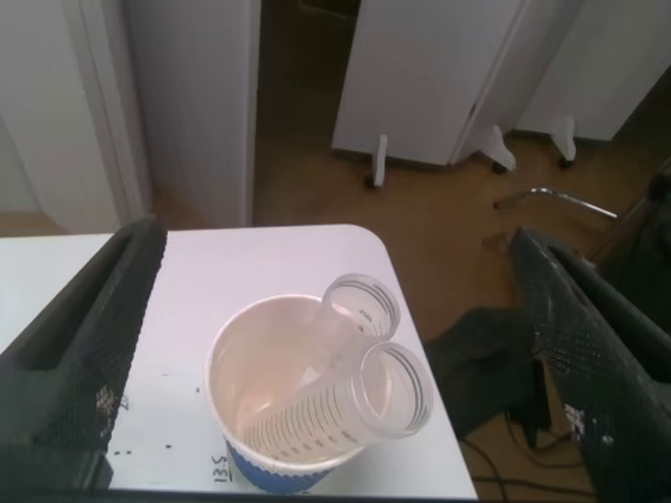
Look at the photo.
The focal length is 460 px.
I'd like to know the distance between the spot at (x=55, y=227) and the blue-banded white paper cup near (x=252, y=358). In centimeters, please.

124.4 centimeters

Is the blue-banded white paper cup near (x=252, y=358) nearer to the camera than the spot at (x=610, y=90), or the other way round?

the blue-banded white paper cup near (x=252, y=358)

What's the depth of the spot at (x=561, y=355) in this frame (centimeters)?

10.1 centimeters

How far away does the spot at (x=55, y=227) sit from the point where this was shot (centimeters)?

119.0 centimeters

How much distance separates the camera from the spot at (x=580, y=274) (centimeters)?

10.4 centimeters

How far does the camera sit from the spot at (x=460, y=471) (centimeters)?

26.0 centimeters

